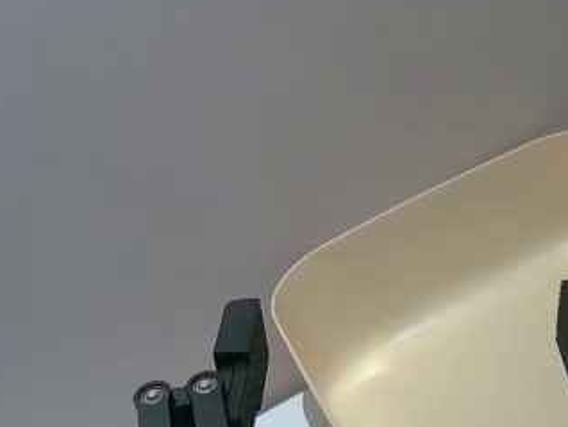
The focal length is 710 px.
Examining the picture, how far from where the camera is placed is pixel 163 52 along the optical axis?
1.089 ft

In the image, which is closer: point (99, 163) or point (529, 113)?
point (99, 163)

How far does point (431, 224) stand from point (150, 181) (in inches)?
6.36

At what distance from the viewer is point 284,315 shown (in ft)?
1.191

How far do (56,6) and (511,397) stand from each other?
278 mm

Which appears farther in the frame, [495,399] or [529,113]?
[529,113]

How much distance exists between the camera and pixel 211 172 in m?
0.363

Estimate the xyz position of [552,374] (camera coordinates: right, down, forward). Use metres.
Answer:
(0.137, 0.082, 0.348)

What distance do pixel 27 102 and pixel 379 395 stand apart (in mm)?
222

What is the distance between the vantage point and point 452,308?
41.4 cm

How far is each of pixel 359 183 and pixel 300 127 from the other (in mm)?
51

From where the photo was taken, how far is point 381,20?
14.47 inches

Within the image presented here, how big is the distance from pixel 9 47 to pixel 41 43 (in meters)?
0.013

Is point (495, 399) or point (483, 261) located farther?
point (483, 261)

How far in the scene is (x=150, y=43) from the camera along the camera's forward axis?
328 mm

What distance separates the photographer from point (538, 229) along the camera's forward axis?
43.4 cm

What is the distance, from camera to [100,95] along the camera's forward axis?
1.077ft

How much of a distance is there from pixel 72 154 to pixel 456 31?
215 mm

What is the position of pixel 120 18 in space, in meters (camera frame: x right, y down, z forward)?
(-0.072, -0.087, 0.319)

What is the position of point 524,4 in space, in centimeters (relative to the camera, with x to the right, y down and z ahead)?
(14.2, -12.4, 39.9)

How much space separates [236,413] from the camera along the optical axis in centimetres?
15.8
